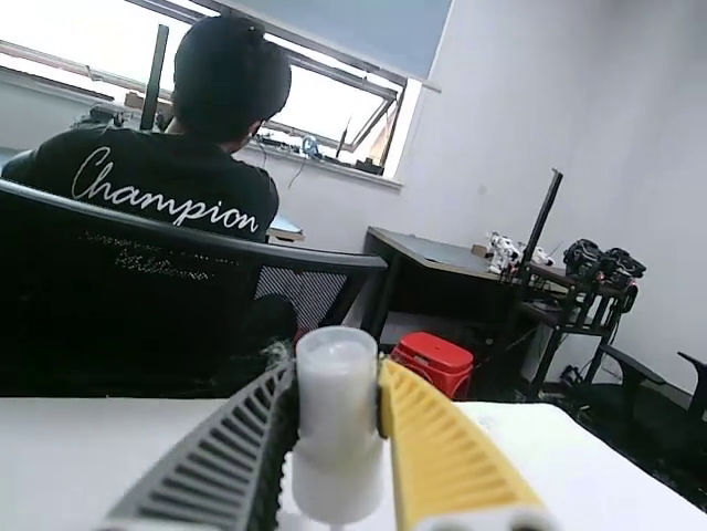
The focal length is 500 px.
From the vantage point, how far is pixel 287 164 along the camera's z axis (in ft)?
6.593

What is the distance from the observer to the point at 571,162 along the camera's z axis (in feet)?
8.051

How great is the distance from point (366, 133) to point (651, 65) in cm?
148.7

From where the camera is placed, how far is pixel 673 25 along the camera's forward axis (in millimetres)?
2378

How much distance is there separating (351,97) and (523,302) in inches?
42.94

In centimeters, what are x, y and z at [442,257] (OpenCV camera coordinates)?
(36.3, -3.8, 205.8)

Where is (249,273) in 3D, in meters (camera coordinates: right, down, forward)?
(-0.127, 0.009, 0.600)

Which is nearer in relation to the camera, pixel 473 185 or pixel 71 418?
pixel 71 418

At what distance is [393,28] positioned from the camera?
6.309ft

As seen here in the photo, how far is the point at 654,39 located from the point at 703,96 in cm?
38.6

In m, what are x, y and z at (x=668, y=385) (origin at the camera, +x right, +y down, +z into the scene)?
(1.120, 0.424, 1.782)

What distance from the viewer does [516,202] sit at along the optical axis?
96.08 inches

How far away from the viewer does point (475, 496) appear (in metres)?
0.082

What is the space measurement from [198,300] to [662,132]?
257.3 centimetres

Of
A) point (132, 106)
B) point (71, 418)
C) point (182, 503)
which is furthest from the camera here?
point (132, 106)

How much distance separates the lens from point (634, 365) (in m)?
1.530

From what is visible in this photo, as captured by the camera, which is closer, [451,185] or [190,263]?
[190,263]

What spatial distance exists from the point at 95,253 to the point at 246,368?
26.7 centimetres

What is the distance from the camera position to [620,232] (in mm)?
2543

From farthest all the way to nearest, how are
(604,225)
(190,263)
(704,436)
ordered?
1. (604,225)
2. (704,436)
3. (190,263)

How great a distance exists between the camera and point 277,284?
62.4cm

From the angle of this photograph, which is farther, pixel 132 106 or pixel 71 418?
pixel 132 106

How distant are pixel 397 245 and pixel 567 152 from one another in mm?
1041
